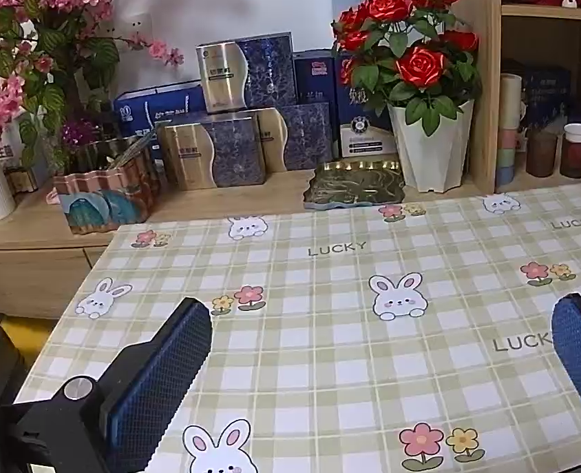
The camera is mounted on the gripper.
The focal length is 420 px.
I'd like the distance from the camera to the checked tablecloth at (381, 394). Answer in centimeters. 42.7 cm from the camera.
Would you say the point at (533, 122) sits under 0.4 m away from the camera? No
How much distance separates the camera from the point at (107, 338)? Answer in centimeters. Roughly 55.8 cm.
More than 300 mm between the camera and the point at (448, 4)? Yes
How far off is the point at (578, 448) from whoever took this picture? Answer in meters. It's about 0.304 m away.
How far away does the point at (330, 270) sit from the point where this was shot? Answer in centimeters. Maybe 63.0 cm.
